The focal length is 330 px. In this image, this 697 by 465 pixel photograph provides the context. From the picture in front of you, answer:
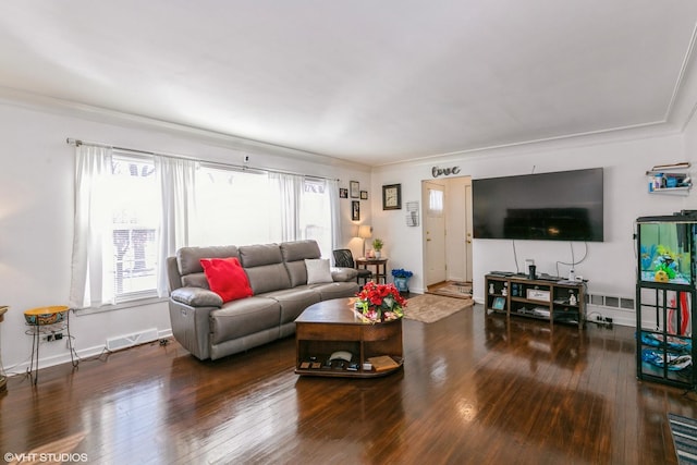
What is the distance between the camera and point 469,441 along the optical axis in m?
1.99

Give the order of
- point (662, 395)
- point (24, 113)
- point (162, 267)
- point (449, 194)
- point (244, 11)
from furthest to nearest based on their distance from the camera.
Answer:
point (449, 194) → point (162, 267) → point (24, 113) → point (662, 395) → point (244, 11)

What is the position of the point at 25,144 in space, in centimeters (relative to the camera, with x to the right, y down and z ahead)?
(-298, -81, 306)

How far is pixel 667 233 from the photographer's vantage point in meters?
2.68

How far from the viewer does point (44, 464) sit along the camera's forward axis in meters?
1.84

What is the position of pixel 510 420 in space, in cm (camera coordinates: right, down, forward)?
(107, 125, 220)

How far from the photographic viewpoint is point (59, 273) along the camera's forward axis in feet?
10.6

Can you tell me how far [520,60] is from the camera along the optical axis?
8.04 ft

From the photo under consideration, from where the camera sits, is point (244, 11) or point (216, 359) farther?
point (216, 359)

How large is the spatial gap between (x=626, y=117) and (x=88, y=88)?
550cm

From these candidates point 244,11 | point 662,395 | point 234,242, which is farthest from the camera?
point 234,242

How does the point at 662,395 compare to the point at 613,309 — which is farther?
the point at 613,309

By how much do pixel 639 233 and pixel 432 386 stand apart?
7.00 ft

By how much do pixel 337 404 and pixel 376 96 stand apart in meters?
2.64

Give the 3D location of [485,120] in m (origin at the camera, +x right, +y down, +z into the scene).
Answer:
(1.59, -1.31, 3.87)

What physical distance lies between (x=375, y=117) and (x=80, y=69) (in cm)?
261

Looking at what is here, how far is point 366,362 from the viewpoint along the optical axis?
2.99 m

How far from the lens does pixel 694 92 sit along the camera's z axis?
2.89 metres

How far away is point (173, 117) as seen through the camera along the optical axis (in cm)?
364

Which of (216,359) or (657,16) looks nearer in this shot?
(657,16)

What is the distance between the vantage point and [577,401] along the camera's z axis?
7.98 feet

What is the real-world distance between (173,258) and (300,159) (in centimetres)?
261

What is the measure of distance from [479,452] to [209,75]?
10.5 ft
